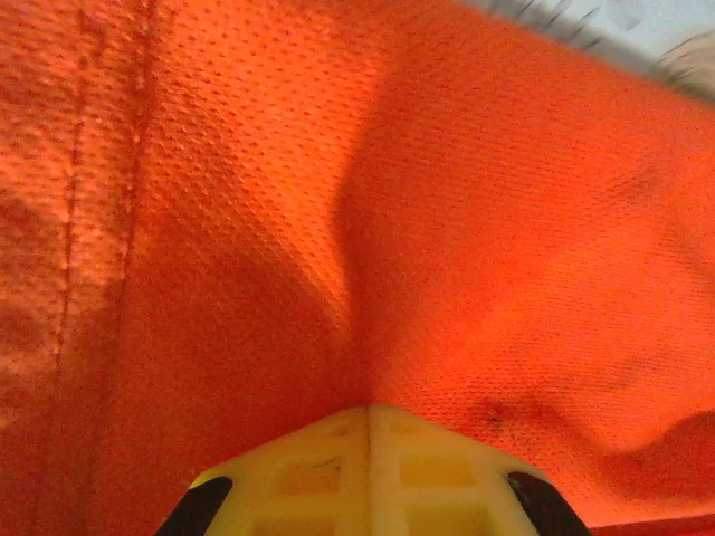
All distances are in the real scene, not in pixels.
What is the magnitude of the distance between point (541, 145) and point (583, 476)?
0.301ft

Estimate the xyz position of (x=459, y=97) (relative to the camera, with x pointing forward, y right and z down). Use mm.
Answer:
(82, 19, -33)

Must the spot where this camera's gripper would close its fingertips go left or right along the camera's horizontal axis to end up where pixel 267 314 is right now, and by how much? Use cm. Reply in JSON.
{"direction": "left", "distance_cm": 1.9}

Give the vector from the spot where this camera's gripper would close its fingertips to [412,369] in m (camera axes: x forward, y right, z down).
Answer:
(0.000, 0.009, -0.013)

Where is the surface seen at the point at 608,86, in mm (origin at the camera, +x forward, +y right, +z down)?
(93, 53, -39)

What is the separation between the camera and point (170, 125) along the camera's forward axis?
68 millimetres

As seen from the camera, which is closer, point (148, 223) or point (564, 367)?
point (148, 223)

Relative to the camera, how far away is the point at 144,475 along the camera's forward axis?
3.08 inches

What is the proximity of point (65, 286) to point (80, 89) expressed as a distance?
0.096 ft

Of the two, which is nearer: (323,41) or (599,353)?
(323,41)

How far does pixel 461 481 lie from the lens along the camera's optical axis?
6.7 cm

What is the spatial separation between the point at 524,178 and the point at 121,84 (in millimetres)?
76

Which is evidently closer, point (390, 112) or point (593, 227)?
point (390, 112)

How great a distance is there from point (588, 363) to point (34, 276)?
0.121 metres

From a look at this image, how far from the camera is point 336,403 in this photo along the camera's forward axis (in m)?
0.090

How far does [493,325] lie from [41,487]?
9.1cm

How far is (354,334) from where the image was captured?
0.289 feet

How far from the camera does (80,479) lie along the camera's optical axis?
7.4 cm

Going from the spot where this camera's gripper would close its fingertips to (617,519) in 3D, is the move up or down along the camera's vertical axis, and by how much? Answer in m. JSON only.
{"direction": "down", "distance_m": 0.042}

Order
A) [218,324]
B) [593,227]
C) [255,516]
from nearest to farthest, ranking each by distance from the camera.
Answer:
[255,516] < [218,324] < [593,227]

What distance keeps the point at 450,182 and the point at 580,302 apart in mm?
49

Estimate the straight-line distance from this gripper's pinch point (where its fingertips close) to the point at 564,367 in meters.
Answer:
0.054

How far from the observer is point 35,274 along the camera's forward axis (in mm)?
64

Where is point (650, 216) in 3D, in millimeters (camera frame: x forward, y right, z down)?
(105, 71, -13)

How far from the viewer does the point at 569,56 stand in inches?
3.50

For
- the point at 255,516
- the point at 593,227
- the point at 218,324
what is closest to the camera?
the point at 255,516

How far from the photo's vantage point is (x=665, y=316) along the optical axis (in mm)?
118
